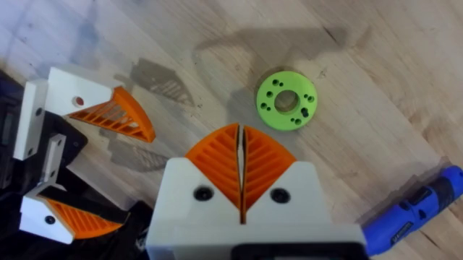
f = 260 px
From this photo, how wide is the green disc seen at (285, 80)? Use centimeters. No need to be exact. Roughly 9 centimeters
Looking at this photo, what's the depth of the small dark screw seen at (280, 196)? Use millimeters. Roughly 127 millimeters
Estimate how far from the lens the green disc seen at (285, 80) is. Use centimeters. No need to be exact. Roughly 38 centimeters
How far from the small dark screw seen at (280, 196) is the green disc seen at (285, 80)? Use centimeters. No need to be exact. Roughly 27 centimeters
